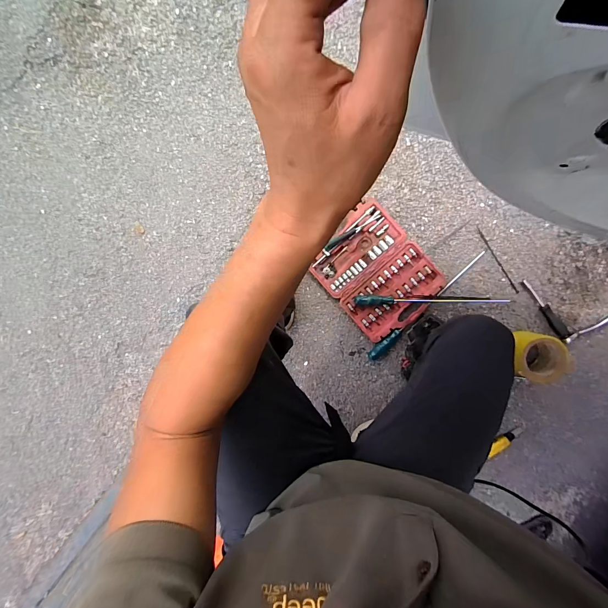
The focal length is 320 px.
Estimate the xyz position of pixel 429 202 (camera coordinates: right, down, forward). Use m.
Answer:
(0.335, -0.270, 0.859)

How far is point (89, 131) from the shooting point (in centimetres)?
93.8

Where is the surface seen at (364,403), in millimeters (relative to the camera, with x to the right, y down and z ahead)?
(170, 278, 903)

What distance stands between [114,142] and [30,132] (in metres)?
0.263

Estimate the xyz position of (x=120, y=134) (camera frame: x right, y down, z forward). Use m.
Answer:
(-0.534, -0.492, 0.935)

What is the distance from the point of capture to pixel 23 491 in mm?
1020

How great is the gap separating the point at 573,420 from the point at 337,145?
3.511ft

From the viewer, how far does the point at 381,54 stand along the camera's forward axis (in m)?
0.131

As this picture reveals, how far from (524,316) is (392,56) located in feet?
3.018

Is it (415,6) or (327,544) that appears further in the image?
(327,544)

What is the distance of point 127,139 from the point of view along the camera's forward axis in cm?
93.5

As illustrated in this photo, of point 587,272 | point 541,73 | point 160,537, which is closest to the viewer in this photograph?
point 541,73

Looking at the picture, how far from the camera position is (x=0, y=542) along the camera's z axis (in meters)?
1.024

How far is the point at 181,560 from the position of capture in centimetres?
21.5

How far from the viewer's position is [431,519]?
0.810 feet

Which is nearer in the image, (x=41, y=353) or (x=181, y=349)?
(x=181, y=349)

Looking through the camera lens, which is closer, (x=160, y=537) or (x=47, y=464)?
(x=160, y=537)

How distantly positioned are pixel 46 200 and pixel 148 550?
3.702 feet

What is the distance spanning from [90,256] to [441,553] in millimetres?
1102

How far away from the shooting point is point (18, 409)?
40.12 inches

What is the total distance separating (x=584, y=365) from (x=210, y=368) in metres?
1.027

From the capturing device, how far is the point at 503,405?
2.057 feet

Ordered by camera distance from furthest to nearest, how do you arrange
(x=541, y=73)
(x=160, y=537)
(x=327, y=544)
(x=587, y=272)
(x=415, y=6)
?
(x=587, y=272) → (x=327, y=544) → (x=160, y=537) → (x=541, y=73) → (x=415, y=6)
